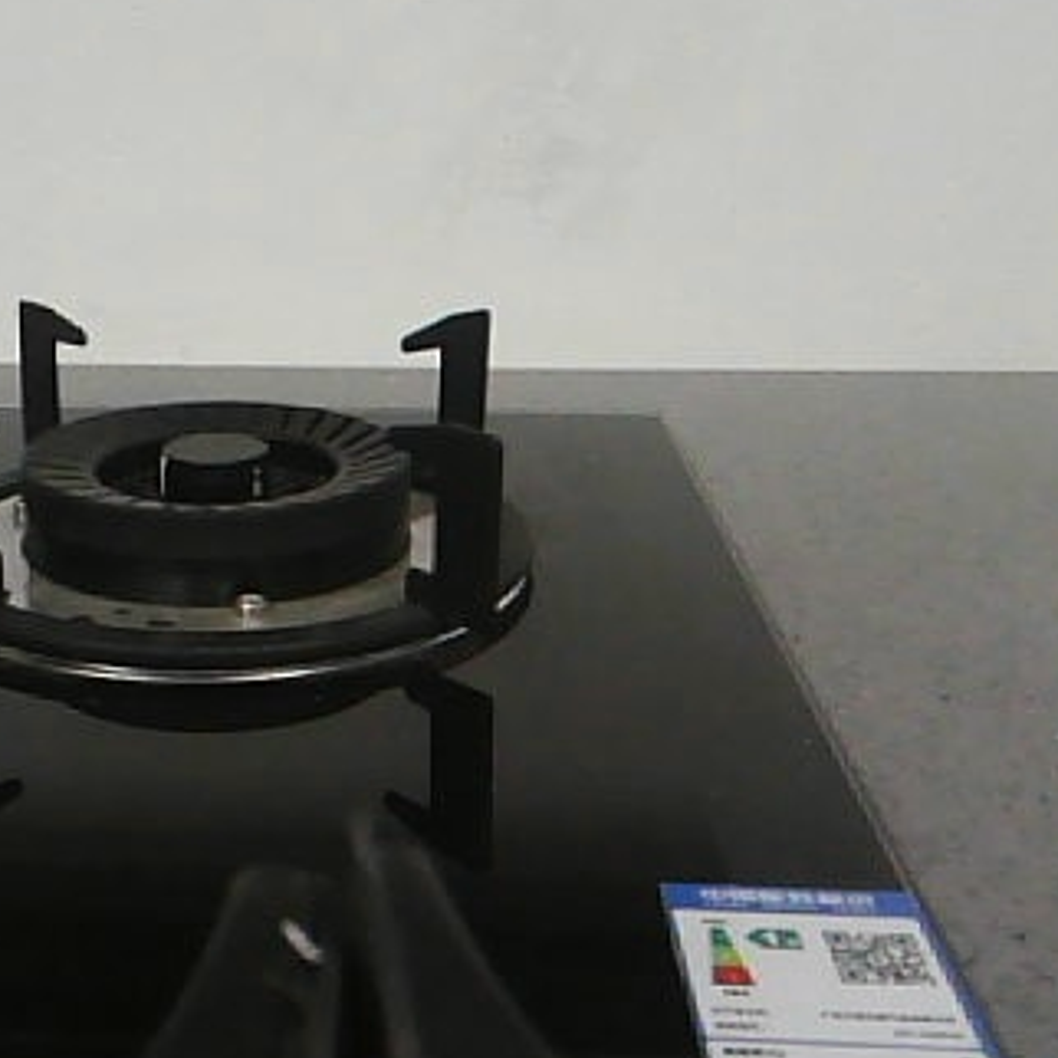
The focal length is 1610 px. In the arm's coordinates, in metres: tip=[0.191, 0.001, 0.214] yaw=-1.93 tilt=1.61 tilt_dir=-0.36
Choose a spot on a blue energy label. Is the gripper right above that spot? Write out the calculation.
Blue energy label: pixel (839, 1013)
Where the gripper would land: below the image
Error right in the image ≈ 0.078 m
Error up in the image ≈ 0.127 m
Image right, in the arm's axes = (cos(yaw), sin(yaw)) = (cos(-1.93), sin(-1.93)) = (-0.352, -0.936)
Image up, in the arm's axes = (-sin(yaw), cos(yaw)) = (0.936, -0.352)
Move = error right × image right + error up × image up = 0.078 × (-0.352, -0.936) + 0.127 × (0.936, -0.352) = (0.091, -0.118) m
Goal = tip + move = (0.191, 0.001) + (0.091, -0.118) = (0.282, -0.117) m
Length of the move = √(0.091² + (-0.118)²) = 0.149 m
Lined up (within 0.02 m)? 0.149 ≥ 0.02, so no
